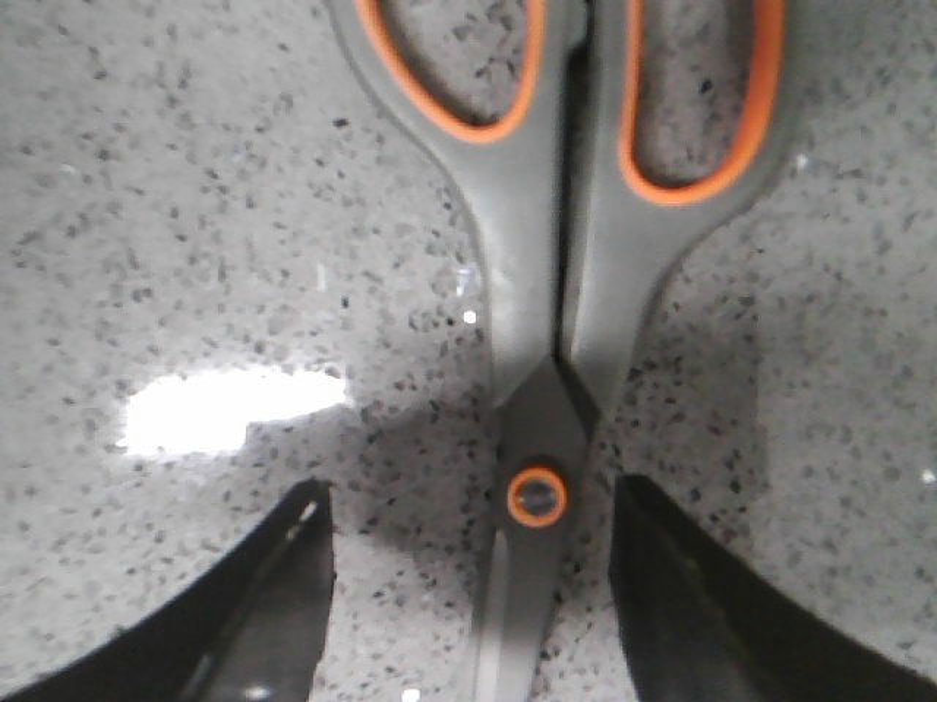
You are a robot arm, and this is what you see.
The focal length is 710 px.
> Gripper-frame vertical error to the scissors at (580, 234) in cm? Round it.
Up 5 centimetres
> After a 3 centimetres push forward along its pointing axis, is the end effector still shy of the scissors at (580, 234)? Return a boolean.
False
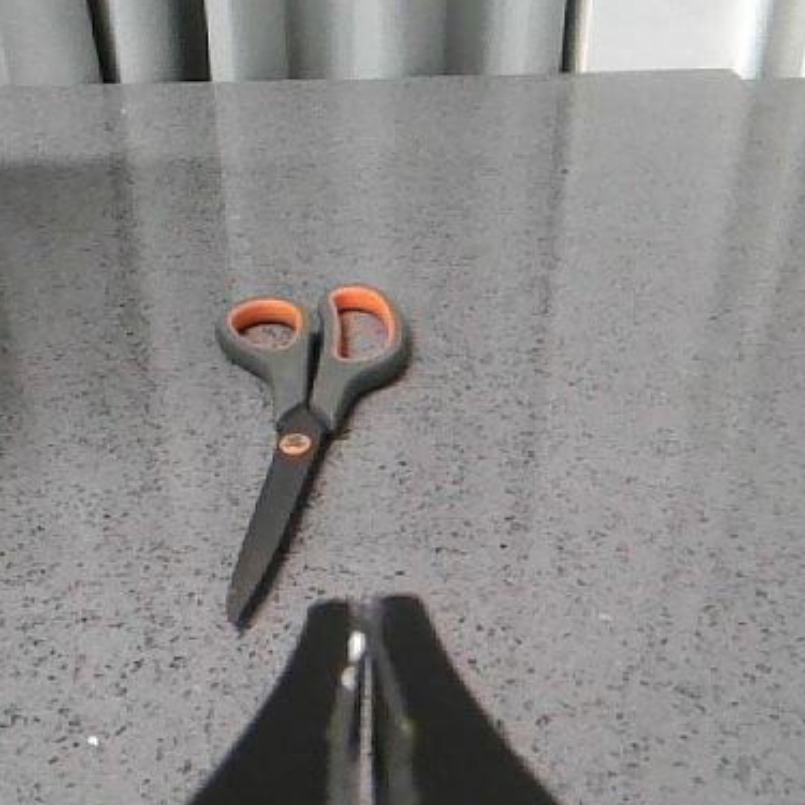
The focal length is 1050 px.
> After a 10 centimetres push forward along its pointing axis, is the end effector still shy of the scissors at (314, 376)? Return a boolean.
True
